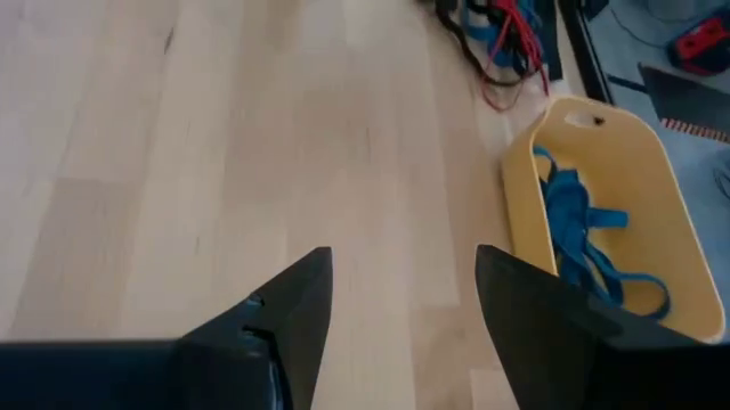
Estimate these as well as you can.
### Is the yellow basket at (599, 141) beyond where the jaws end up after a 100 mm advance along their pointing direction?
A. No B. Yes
B.

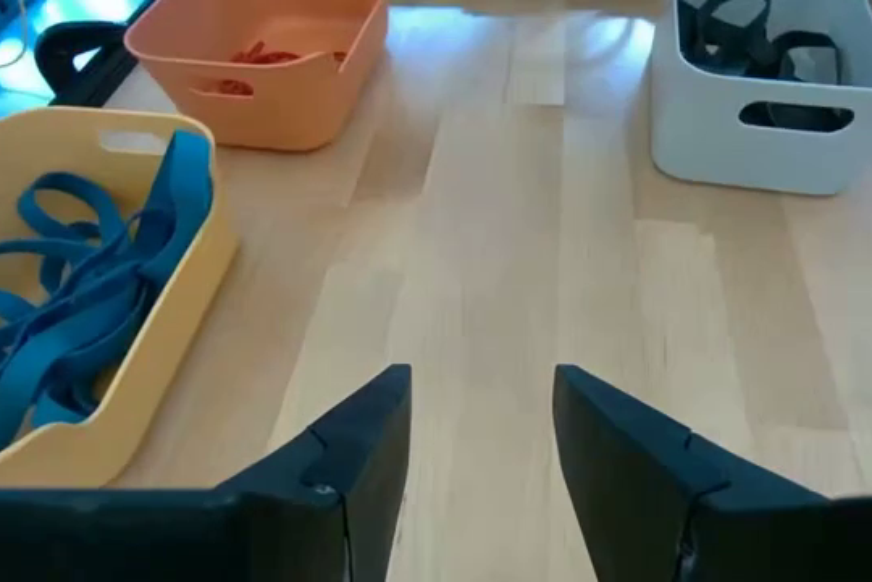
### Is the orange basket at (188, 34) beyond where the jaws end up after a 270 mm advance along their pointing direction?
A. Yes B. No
A.

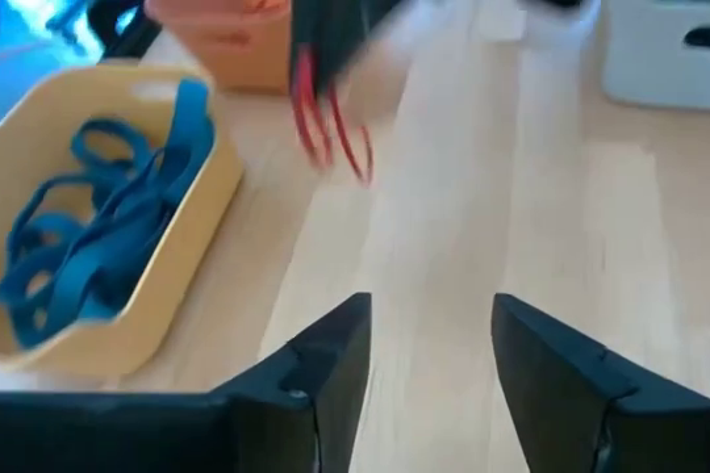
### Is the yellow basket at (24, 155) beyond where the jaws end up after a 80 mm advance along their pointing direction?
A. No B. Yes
B.

